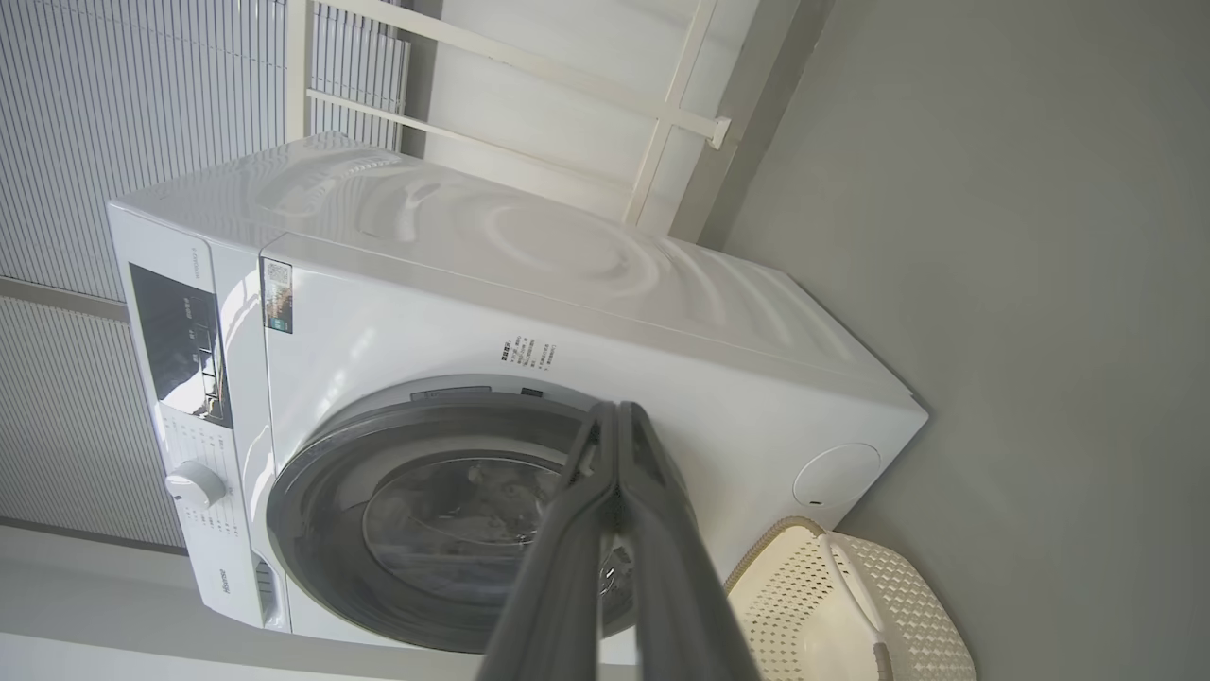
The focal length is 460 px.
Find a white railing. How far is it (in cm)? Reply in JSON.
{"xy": [657, 107], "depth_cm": 119.6}
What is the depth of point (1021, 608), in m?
0.402
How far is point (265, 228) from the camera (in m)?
0.405
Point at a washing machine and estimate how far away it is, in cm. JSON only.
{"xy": [397, 315], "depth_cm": 40.3}
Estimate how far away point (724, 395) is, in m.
0.476
